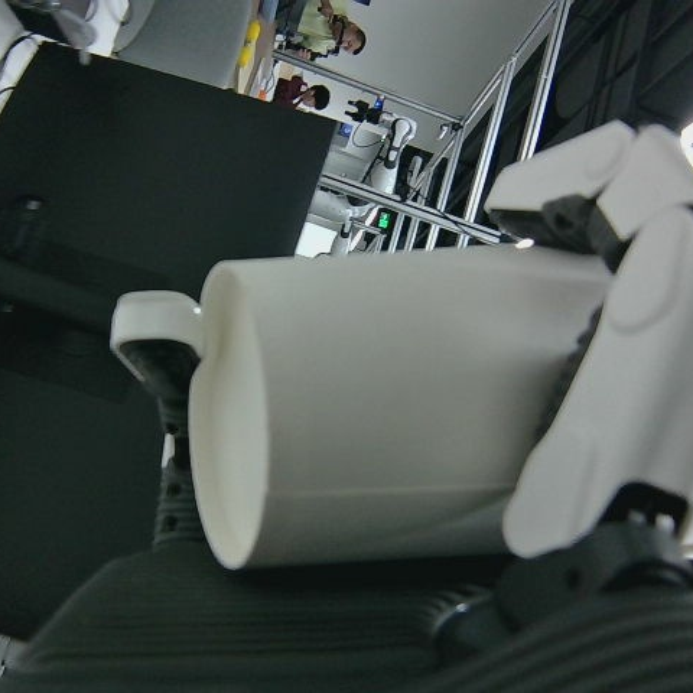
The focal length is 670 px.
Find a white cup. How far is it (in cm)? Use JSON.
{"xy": [368, 389], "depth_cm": 11.0}
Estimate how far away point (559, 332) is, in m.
0.116
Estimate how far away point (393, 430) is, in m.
0.110
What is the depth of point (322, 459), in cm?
10.8
